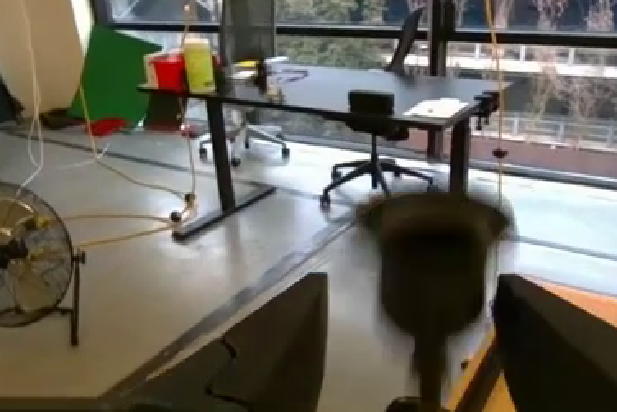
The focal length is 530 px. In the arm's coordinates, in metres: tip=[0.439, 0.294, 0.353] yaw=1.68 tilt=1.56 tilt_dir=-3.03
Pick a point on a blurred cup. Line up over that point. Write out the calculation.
Blurred cup: pixel (438, 250)
Where the gripper would land: (410, 296)
Offset right in the picture: about 0.005 m
Offset up in the picture: about -0.004 m
Picture right, in the arm's axes = (cos(yaw), sin(yaw)) = (cos(1.68), sin(1.68)) = (-0.109, 0.994)
Picture up, in the arm's axes = (-sin(yaw), cos(yaw)) = (-0.994, -0.109)
Move = offset right * picture right + offset up * picture up = 0.005 * (-0.109, 0.994) + (-0.004) * (-0.994, -0.109) = (0.003, 0.005) m
Target = tip + move = (0.439, 0.294) + (0.003, 0.005) = (0.442, 0.299) m
Distance to move = sqrt(0.003^2 + 0.005^2) = 0.006 m
Lined up before moving (within 0.02 m)? 0.006 < 0.02, so yes
